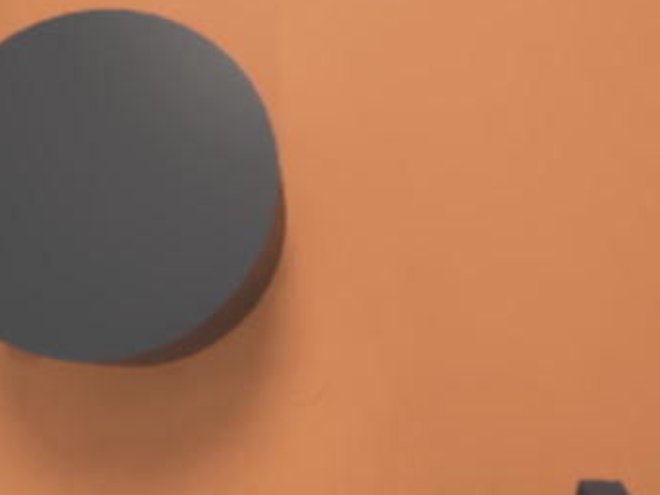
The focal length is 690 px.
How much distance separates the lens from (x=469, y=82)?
13.7 centimetres

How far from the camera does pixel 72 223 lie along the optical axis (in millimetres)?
102

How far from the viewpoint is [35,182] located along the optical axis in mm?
103

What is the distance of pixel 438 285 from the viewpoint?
0.422ft
